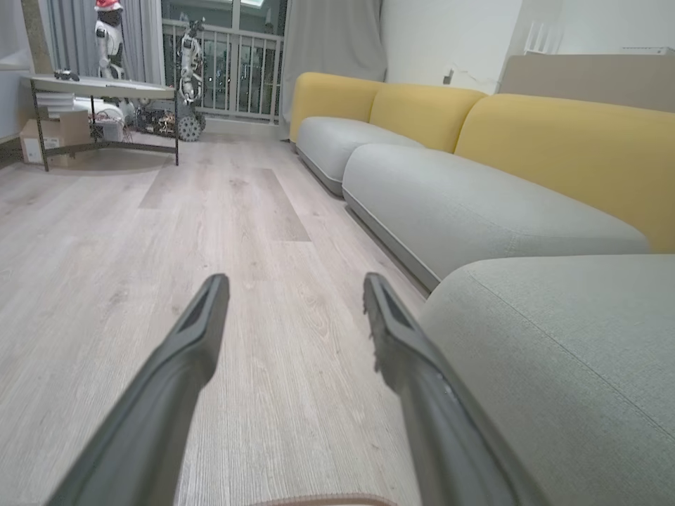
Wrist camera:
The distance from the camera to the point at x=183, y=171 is 80.1 in.
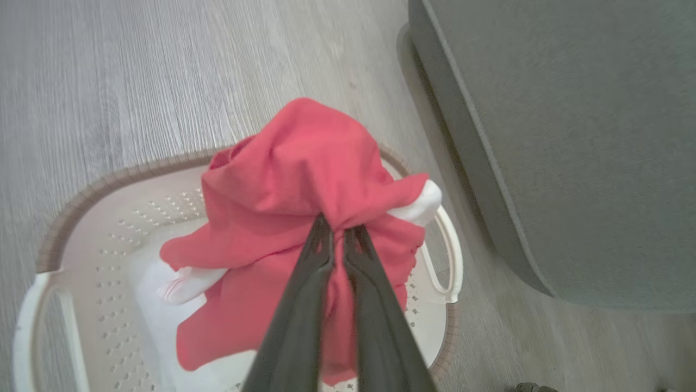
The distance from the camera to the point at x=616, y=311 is 21.8 in.
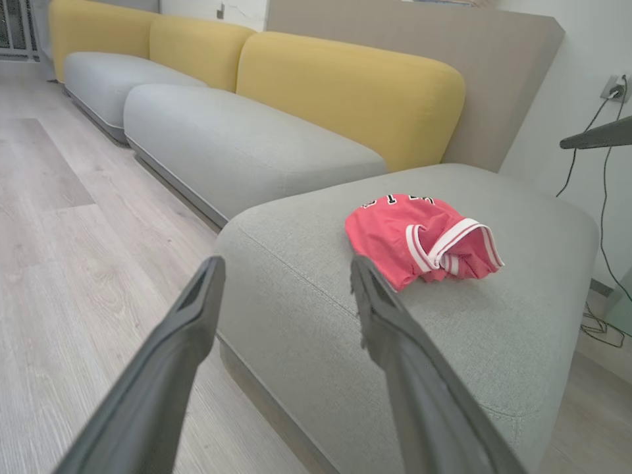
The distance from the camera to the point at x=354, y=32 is 59.0 in.
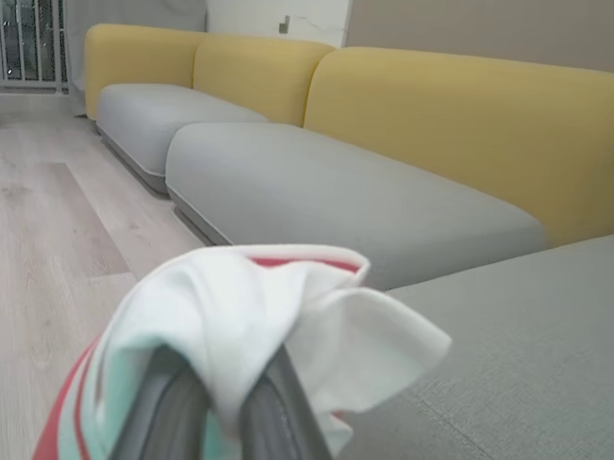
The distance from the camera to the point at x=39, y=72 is 128.8 in.
